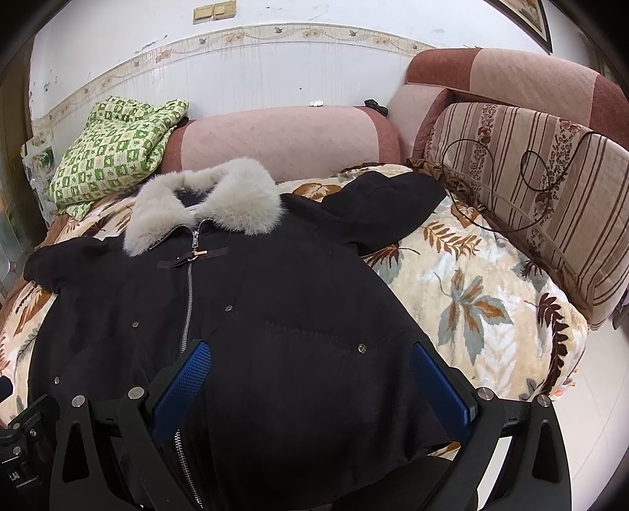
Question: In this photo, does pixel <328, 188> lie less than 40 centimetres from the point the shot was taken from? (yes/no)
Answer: no

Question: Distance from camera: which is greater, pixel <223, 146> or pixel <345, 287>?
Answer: pixel <223, 146>

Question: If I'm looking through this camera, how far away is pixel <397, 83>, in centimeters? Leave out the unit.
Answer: 77.2

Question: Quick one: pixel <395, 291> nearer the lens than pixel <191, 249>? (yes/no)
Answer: yes

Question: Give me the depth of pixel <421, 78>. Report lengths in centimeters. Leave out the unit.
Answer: 65.2

